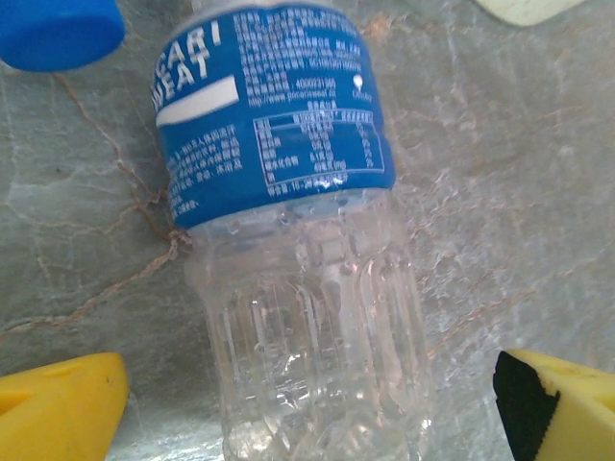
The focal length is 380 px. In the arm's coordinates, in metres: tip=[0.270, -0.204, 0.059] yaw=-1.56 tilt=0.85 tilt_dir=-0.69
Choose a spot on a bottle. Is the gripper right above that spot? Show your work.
Bottle: pixel (270, 120)
Going straight down, the gripper lands at: (230, 349)
Gap right in the image ≈ -0.018 m (measured parallel to the ground, though from here the point appears right of the landing spot)
Gap up in the image ≈ 0.056 m
Image right, in the arm's axes = (cos(yaw), sin(yaw)) = (cos(-1.56), sin(-1.56)) = (0.011, -1.000)
Image up, in the arm's axes = (-sin(yaw), cos(yaw)) = (1.000, 0.011)
Move = gap right * image right + gap up * image up = -0.018 * (0.011, -1.000) + 0.056 * (1.000, 0.011) = (0.056, 0.019) m
Goal = tip + move = (0.270, -0.204) + (0.056, 0.019) = (0.326, -0.185) m
Length of the move = sqrt(0.056^2 + 0.019^2) = 0.059 m
Lined up (within 0.02 m)? 0.059 >= 0.02, so no
